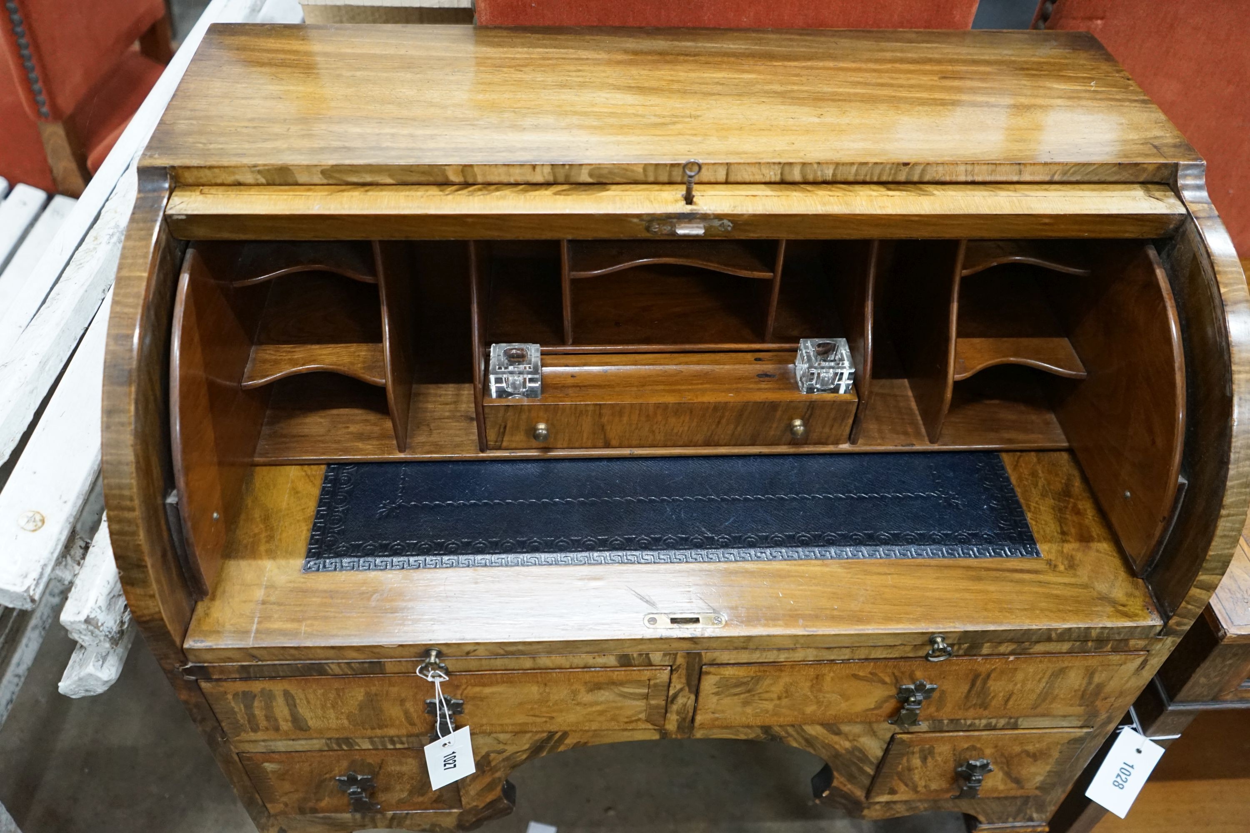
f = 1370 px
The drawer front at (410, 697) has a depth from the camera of 1.13 meters.
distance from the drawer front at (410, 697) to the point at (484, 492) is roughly 0.18 meters
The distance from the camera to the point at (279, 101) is 1.08 meters.
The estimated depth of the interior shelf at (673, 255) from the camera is 1.11 meters.
